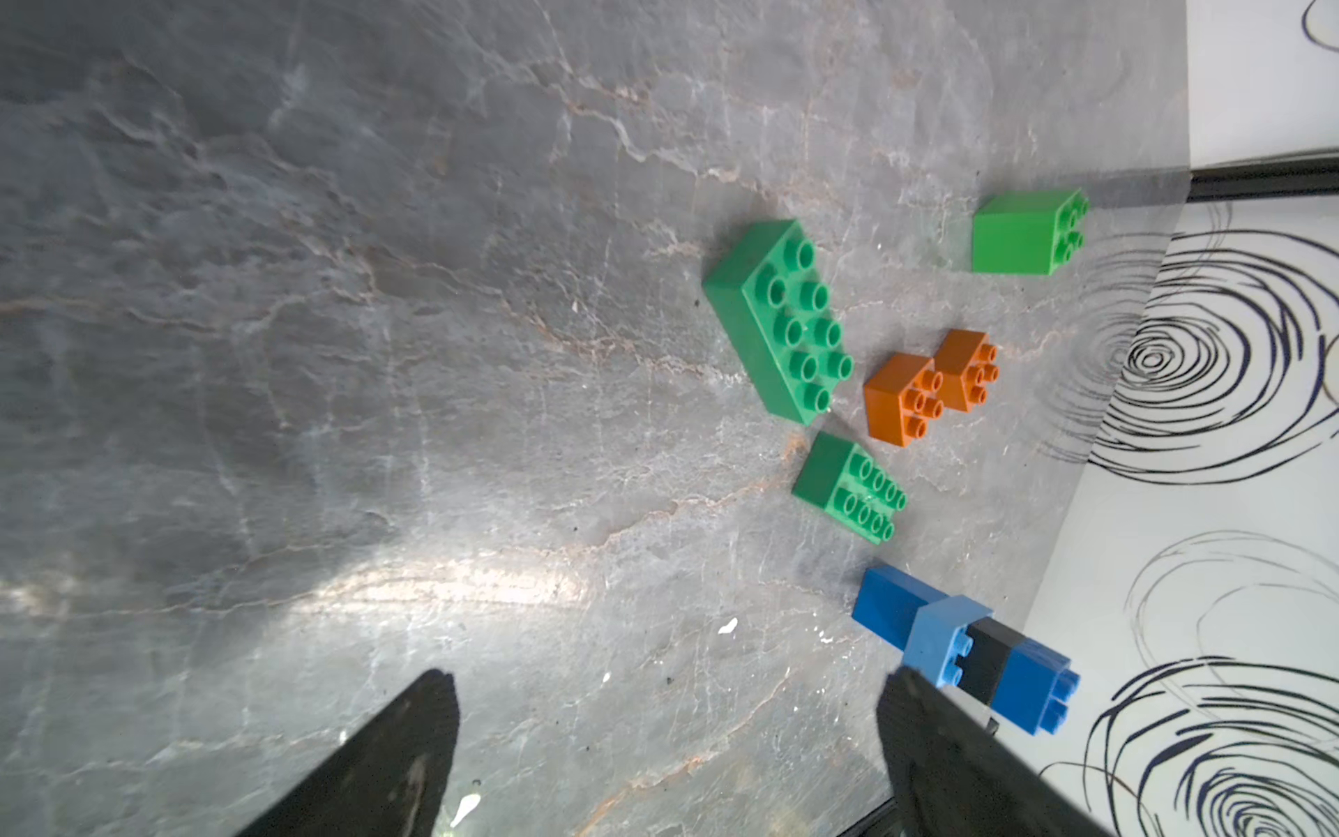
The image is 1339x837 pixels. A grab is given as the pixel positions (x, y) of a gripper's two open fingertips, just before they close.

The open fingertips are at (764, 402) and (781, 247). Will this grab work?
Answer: No

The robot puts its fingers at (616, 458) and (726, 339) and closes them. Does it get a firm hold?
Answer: No

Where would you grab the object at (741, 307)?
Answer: [[695, 365], [824, 274]]

